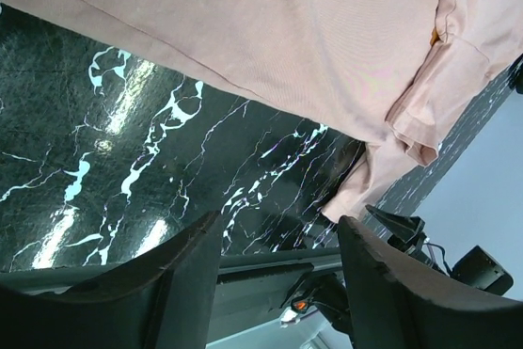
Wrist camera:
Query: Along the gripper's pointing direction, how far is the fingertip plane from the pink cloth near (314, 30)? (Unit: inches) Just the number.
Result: 6.1
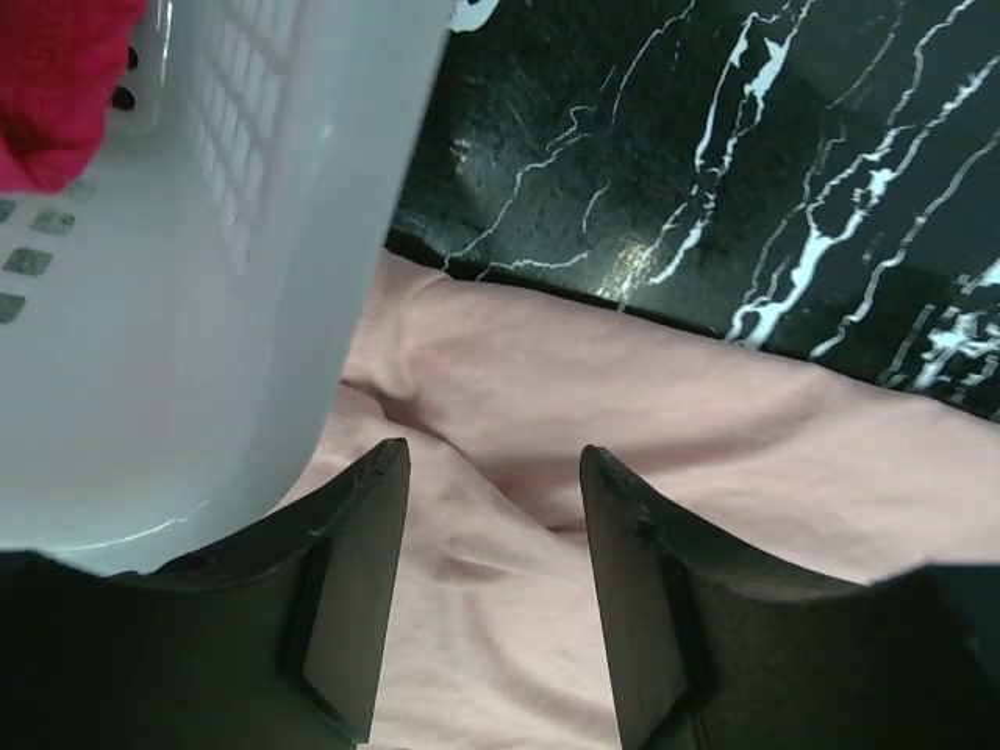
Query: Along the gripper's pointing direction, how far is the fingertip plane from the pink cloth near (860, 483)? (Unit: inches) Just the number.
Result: 2.7
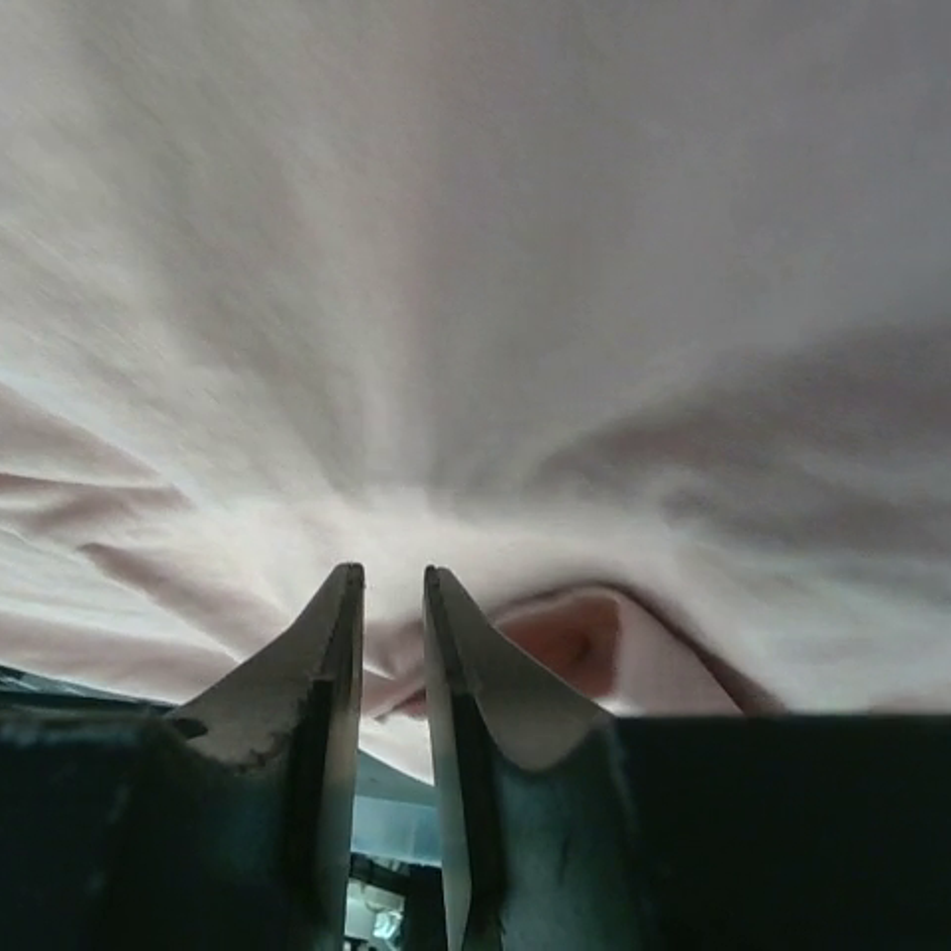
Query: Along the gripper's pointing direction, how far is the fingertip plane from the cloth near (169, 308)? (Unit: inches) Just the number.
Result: 0.4
